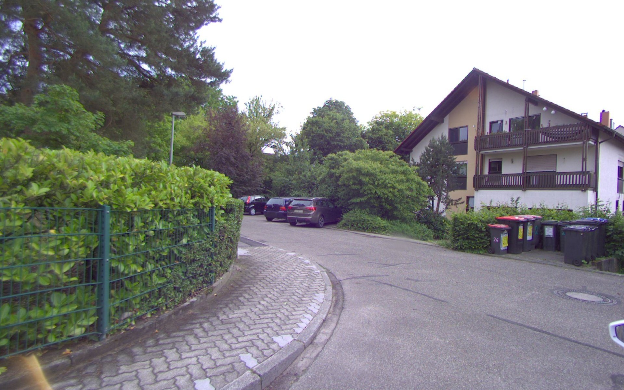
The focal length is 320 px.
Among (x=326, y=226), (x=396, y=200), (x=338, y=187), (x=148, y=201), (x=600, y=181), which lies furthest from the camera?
(x=600, y=181)

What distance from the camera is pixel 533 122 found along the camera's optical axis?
2193 cm

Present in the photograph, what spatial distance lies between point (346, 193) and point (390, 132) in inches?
1088

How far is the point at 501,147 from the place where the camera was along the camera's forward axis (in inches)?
888

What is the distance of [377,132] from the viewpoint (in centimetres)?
4138

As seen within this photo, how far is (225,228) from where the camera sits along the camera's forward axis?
15.7ft

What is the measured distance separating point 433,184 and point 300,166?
10373mm

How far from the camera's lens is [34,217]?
2.72 metres

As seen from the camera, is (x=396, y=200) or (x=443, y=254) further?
(x=396, y=200)

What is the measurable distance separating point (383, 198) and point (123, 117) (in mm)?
12189

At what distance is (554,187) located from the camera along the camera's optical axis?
19990mm

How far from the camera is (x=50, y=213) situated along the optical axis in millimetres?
2697

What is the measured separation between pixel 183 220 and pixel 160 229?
48cm

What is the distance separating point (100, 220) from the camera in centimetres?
272

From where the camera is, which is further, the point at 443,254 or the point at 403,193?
the point at 403,193

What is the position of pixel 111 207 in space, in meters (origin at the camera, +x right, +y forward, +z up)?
(-1.83, 2.89, -0.09)

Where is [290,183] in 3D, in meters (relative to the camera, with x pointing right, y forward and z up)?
(-1.94, 25.54, 1.08)

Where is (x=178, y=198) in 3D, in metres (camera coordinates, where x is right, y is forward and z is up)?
(-1.62, 3.80, -0.01)

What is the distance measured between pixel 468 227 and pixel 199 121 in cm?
3020

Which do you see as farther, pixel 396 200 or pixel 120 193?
pixel 396 200

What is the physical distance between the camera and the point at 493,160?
25018 mm

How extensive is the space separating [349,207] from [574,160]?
1463cm

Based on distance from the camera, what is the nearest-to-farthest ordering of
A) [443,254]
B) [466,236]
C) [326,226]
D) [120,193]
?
[120,193] < [443,254] < [466,236] < [326,226]
